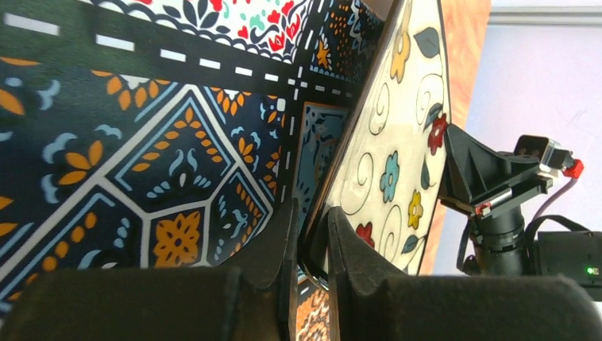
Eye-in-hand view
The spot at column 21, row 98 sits 7.2 centimeters from the camera.
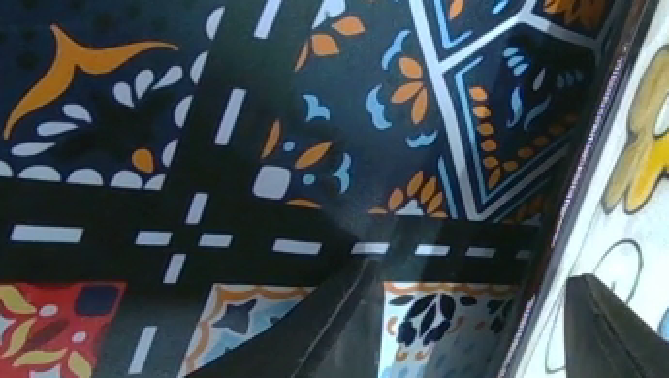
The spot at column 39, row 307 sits 11.9 centimeters from the camera.
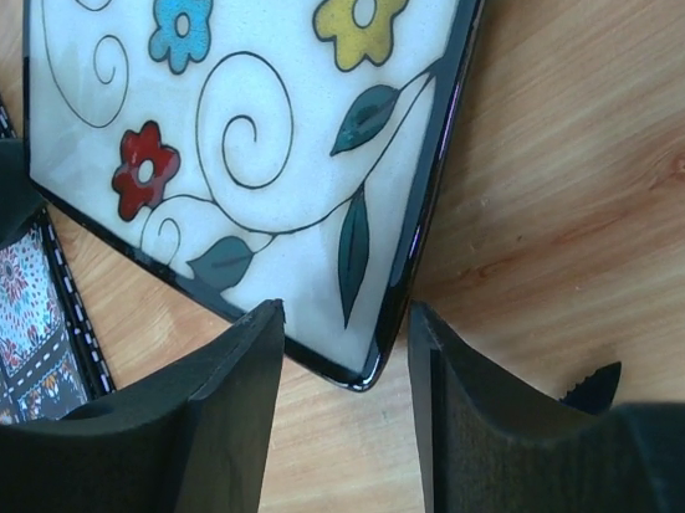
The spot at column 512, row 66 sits 12.9 centimeters from the camera.
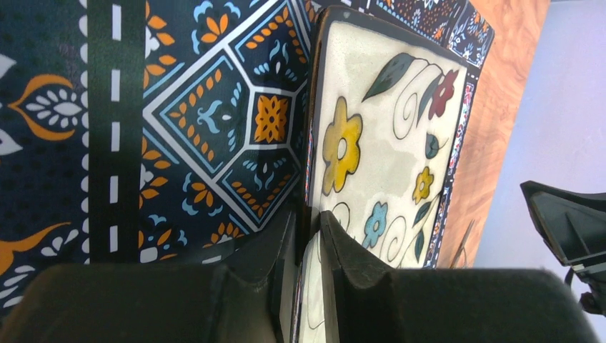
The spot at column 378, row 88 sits 16.8 centimeters from the camera.
